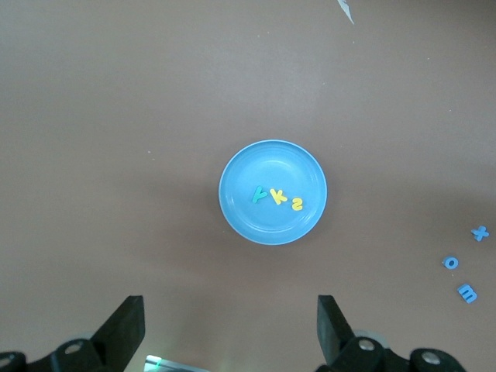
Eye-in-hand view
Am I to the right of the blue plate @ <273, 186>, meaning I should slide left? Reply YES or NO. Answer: NO
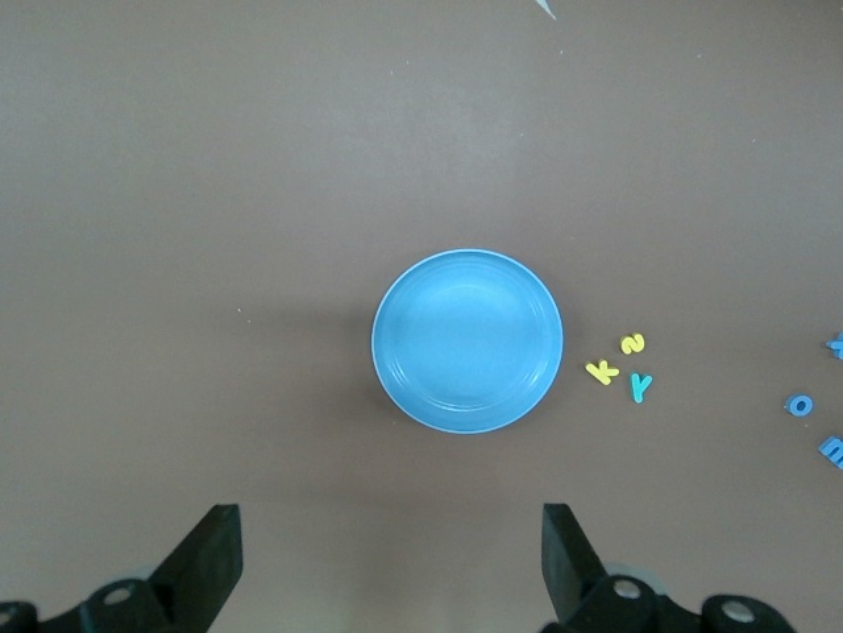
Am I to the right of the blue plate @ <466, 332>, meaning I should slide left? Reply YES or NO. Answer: NO
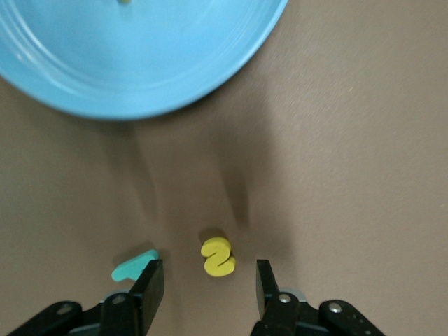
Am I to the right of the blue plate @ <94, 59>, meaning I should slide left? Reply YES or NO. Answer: YES
